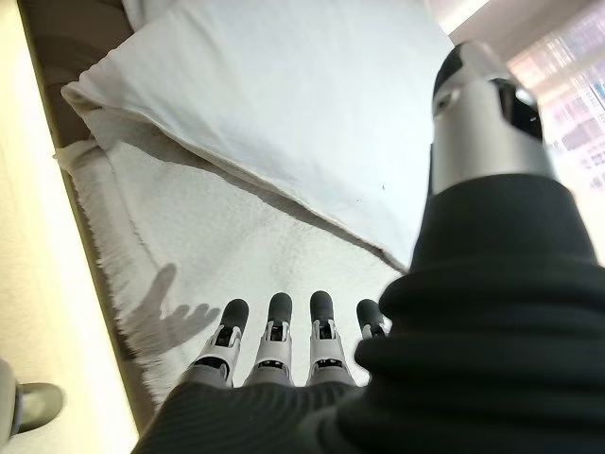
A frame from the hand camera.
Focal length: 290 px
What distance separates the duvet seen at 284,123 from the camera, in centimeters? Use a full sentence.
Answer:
The range from the camera to the duvet seen at 284,123 is 36.1 cm.
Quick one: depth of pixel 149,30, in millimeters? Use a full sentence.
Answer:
The z-distance from the camera to pixel 149,30 is 368 mm.
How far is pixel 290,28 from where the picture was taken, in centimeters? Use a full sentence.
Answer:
The distance from the camera to pixel 290,28 is 41.9 cm.
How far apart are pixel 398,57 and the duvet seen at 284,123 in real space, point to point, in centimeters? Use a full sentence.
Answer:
The distance separating pixel 398,57 and the duvet seen at 284,123 is roughly 35.8 cm.
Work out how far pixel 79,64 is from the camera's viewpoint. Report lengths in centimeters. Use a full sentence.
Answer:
The z-distance from the camera to pixel 79,64 is 47.1 cm.
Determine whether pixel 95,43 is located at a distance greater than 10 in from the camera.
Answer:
yes
